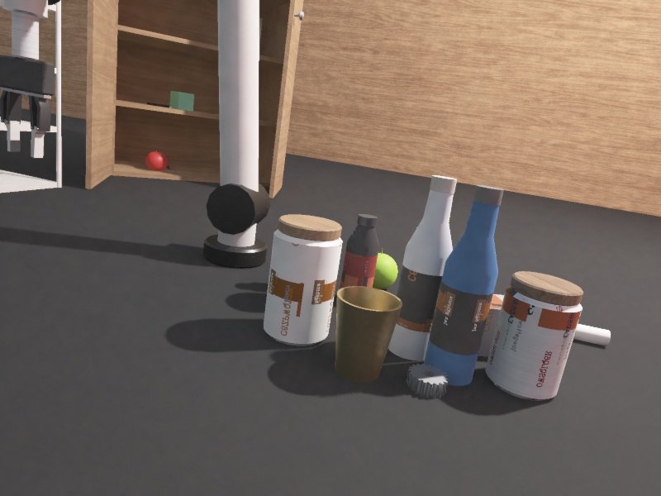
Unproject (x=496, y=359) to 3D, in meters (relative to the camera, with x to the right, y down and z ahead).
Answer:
(0.197, 0.132, 0.556)

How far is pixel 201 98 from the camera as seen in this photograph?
195.5 centimetres

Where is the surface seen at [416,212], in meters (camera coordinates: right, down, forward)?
(0.328, -0.133, 1.773)

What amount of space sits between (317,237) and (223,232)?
33.4 centimetres

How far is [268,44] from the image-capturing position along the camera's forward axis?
1.99 m

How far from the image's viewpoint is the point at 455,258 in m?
0.53

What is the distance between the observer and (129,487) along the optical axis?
1.111 ft

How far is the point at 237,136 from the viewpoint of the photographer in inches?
31.73

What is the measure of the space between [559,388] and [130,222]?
0.90 m

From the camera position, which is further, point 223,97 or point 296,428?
point 223,97

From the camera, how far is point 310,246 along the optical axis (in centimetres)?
54.9

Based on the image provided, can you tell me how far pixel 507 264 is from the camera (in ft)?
3.87

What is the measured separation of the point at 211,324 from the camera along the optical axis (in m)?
0.61

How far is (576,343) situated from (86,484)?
685mm

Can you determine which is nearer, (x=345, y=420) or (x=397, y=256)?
(x=345, y=420)

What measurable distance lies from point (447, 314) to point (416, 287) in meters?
0.06

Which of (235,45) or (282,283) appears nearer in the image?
(282,283)
